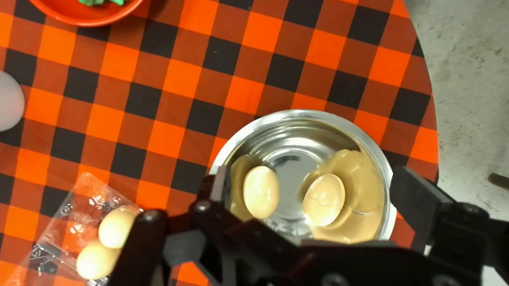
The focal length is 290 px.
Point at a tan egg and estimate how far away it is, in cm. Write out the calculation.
Pixel: (260, 181)
Opposite edges: (243, 192), (278, 192)
Apparent size = 278 − 243 = 35 px
Real size ≈ 4.4 cm
Depth = focal length × real size / apparent size = 290 × 4.4 / 35 = 36.5 cm
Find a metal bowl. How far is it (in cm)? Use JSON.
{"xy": [292, 138], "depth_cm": 35.7}
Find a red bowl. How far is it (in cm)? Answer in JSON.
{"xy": [80, 17], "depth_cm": 33.0}
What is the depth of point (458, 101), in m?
1.104
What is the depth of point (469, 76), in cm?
109.1
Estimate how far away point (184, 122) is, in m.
0.373
